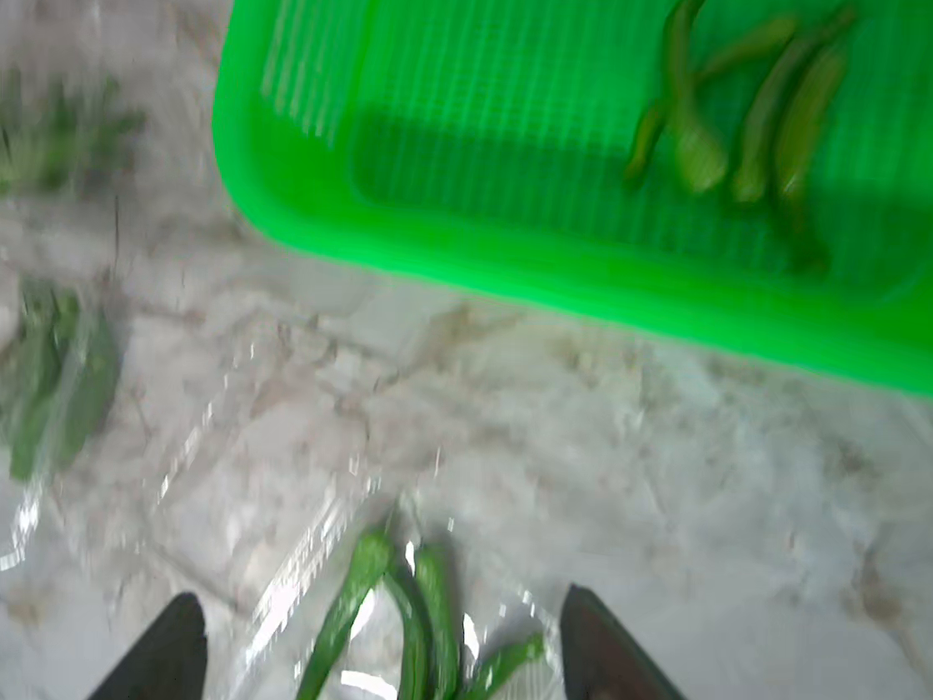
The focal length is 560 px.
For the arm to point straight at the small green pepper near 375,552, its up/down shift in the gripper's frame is 16.9cm down.
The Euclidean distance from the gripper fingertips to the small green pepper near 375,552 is 23.2cm.
